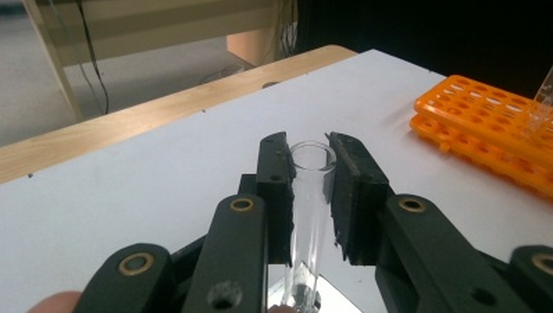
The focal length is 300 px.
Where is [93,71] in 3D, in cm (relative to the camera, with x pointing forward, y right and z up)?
(140.4, -86.1, 40.0)

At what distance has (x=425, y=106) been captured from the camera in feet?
1.150

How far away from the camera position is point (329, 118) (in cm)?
40.4

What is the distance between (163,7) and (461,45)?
1.237 metres

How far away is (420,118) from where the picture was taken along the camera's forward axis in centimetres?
37.3

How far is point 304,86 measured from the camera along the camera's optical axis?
0.472 m

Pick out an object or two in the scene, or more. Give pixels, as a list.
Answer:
- clear glass test tube (307, 217)

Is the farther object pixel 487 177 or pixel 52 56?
pixel 52 56

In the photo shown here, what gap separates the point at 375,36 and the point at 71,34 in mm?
1258

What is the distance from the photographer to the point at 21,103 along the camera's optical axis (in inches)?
65.45

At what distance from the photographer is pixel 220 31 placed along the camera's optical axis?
1601 millimetres

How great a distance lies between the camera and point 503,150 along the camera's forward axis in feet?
1.006

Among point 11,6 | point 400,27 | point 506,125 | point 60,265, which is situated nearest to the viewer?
point 60,265

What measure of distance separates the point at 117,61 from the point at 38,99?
20.98 inches

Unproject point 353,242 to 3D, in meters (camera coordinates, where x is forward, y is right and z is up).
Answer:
(0.083, 0.021, -0.024)

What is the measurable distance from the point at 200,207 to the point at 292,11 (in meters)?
1.607

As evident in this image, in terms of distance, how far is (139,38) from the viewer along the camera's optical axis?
1.378 meters

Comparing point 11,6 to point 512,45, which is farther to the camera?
point 11,6
